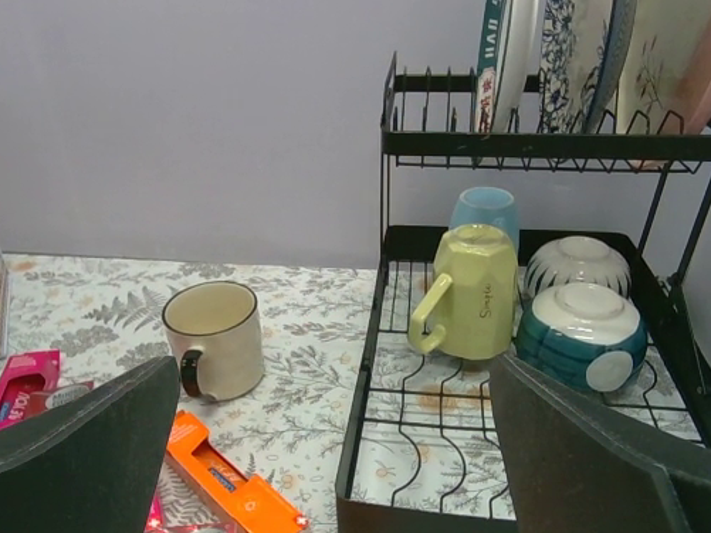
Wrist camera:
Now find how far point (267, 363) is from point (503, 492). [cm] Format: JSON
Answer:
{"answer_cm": 26.7}
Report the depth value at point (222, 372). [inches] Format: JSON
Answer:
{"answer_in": 19.8}
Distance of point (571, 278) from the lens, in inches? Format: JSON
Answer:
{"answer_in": 22.9}
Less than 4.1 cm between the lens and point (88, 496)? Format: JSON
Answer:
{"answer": false}
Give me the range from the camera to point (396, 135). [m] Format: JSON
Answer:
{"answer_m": 0.418}
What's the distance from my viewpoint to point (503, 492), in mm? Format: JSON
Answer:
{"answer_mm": 428}
